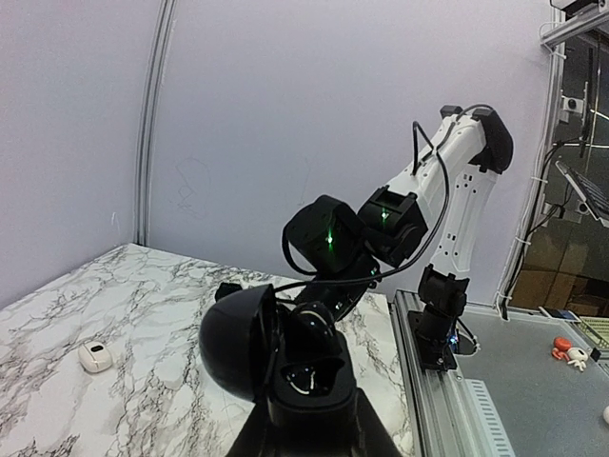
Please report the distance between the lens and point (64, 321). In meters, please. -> 0.422 m
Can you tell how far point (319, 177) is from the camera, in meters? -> 0.751 m
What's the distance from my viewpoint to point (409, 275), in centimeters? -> 78.0 cm
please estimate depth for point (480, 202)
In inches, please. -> 18.8 in
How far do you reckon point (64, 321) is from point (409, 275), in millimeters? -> 759 mm
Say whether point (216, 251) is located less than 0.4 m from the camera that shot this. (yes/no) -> no
